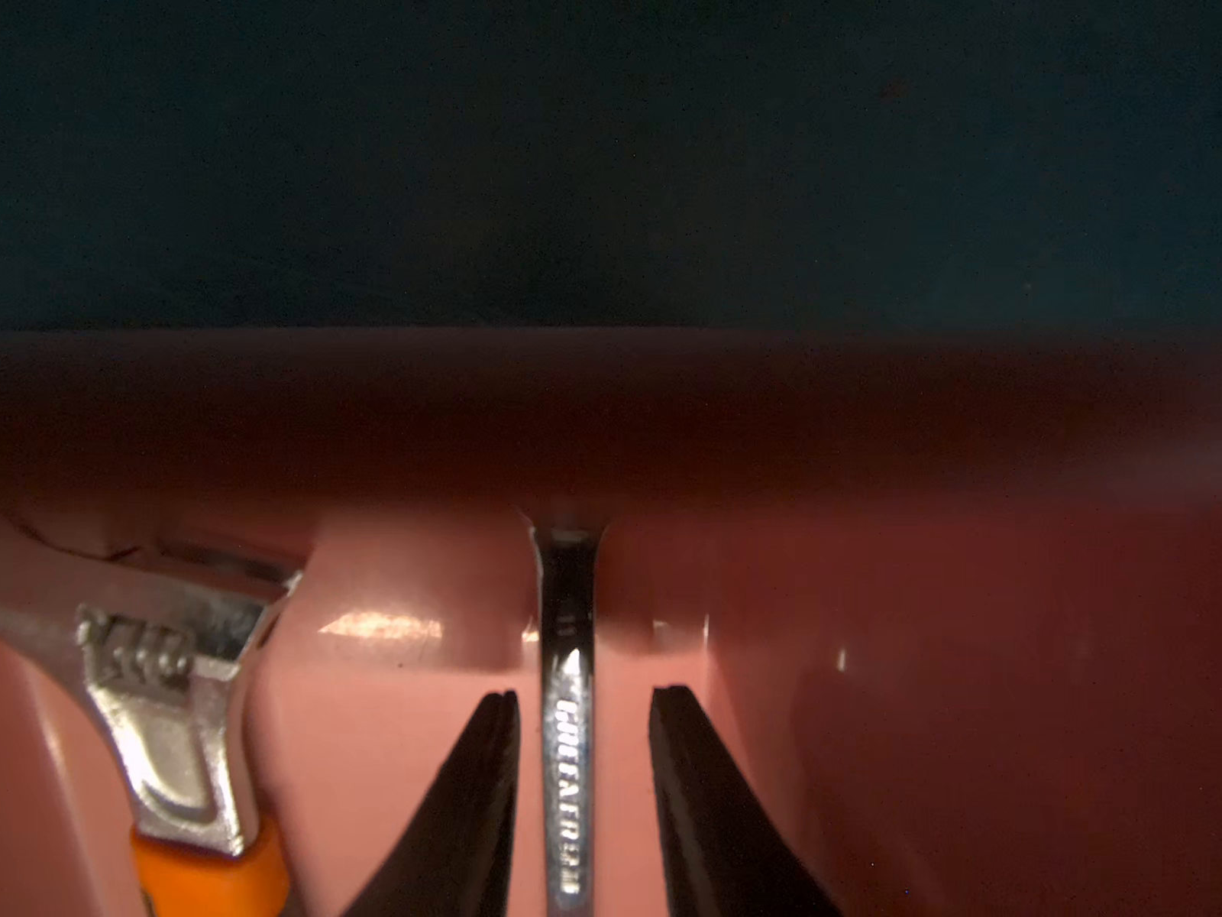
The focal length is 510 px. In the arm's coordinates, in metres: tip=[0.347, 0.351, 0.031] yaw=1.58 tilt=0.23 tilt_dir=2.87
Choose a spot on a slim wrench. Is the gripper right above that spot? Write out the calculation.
Slim wrench: at (566, 753)
Spot straight below the gripper: (592, 711)
Offset right in the image ~ -0.005 m
Offset up in the image ~ -0.010 m
Image right, in the arm's axes = (cos(yaw), sin(yaw)) = (cos(1.58), sin(1.58)) = (-0.009, 1.000)
Image up, in the arm's axes = (-sin(yaw), cos(yaw)) = (-1.000, -0.009)
Move = offset right * image right + offset up * image up = -0.005 * (-0.009, 1.000) + (-0.010) * (-1.000, -0.009) = (0.010, -0.005) m
New position = tip + move = (0.347, 0.351) + (0.010, -0.005) = (0.357, 0.346) m
Distance to move = sqrt(0.010**2 + (-0.005)**2) = 0.011 m
Lined up (within 0.02 m)? 0.011 < 0.02, so yes
